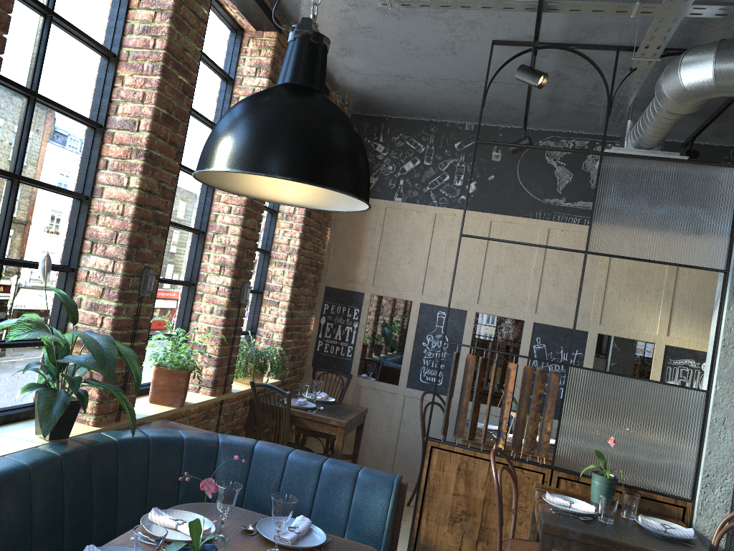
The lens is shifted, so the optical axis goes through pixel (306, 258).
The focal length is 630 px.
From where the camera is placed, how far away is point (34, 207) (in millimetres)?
2682

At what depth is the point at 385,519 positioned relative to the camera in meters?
2.77

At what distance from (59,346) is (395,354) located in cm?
359

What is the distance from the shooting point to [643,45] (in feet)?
11.1

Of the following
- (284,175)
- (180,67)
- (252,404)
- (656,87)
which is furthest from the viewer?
(252,404)

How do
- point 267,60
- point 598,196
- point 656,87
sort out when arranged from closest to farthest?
point 656,87 < point 598,196 < point 267,60

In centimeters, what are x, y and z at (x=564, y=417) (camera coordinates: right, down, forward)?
(149, 91, 365)

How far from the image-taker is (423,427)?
16.9 ft

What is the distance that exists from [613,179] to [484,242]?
1.90m

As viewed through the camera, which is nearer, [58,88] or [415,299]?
[58,88]

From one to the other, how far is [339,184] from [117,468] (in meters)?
1.75

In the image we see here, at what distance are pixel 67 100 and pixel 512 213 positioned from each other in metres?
3.97

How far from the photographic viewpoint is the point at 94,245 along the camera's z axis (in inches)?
116

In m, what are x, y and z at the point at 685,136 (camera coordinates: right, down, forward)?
(3.05, -0.99, 5.08)

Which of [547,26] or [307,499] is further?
[547,26]

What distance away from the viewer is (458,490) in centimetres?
376

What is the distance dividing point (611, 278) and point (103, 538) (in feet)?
14.4

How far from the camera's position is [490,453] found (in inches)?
132

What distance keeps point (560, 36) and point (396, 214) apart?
2.36 meters

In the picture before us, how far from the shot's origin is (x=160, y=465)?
2.84 metres

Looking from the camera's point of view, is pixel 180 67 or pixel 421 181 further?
pixel 421 181

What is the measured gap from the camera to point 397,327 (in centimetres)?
571

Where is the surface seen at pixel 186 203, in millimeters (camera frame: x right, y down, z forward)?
(-745, -345, 3909)
